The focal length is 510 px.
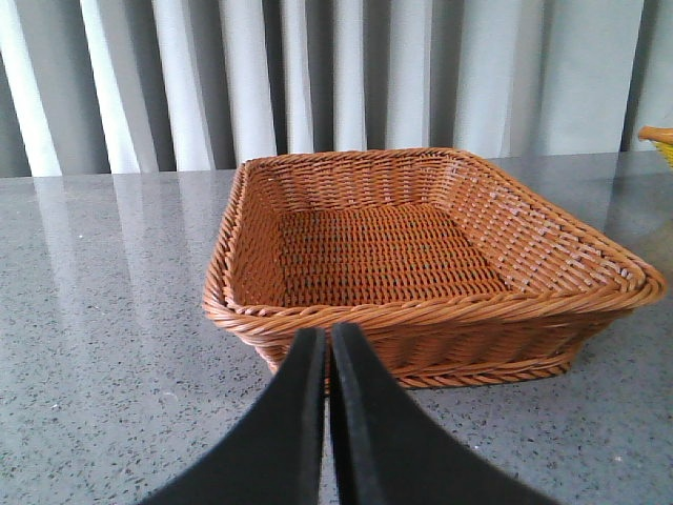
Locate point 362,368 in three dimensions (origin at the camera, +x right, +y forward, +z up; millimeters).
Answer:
(4, 90, -24)

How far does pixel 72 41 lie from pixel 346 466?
30.43 inches

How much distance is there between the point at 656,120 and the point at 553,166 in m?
0.183

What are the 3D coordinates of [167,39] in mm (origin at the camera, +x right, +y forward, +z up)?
(-225, 690, 252)

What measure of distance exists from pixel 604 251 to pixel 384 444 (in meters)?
0.286

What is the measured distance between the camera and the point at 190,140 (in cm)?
75.0

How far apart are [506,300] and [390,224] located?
252 millimetres

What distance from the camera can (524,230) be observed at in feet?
1.278

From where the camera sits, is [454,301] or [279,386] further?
[454,301]

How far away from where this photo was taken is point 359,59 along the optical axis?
716 millimetres

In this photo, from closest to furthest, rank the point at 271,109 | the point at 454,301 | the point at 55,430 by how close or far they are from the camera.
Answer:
1. the point at 454,301
2. the point at 55,430
3. the point at 271,109

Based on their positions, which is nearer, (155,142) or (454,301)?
(454,301)

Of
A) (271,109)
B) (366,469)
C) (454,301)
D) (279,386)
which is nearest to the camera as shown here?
(366,469)

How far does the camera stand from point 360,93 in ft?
2.416

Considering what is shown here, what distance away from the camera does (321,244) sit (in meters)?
0.458

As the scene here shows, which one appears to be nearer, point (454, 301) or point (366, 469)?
point (366, 469)

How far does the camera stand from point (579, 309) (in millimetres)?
249

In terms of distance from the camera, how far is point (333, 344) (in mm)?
103

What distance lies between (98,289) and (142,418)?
0.172m

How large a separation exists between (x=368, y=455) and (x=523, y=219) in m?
0.360

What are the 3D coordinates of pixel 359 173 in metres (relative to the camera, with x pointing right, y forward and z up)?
(0.024, 0.547, 0.059)

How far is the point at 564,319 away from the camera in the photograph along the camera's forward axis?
10.09 inches

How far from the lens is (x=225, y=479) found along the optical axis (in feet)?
0.204
